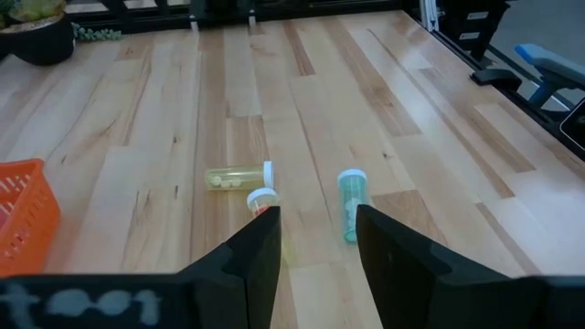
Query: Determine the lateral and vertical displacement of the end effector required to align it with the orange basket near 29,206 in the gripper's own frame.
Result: In the gripper's own frame, pointing the fingers straight at the orange basket near 29,206 calls for a shift of 20.7 cm left and 4.6 cm down.
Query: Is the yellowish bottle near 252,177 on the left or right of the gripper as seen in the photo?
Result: For the yellowish bottle near 252,177, it's left.
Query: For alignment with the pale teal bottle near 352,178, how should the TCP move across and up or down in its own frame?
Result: The gripper should go 4.0 cm right and 4.3 cm down.
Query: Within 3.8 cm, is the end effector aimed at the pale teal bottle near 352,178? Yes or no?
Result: no
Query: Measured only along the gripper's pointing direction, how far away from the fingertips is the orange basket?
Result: The orange basket: 9.6 cm.
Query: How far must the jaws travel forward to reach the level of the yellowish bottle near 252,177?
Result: 16.1 cm from the fingertips.
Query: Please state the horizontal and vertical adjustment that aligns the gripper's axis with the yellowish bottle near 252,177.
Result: The alignment correction needed for the yellowish bottle near 252,177 in the gripper's frame is 5.0 cm left and 4.8 cm down.
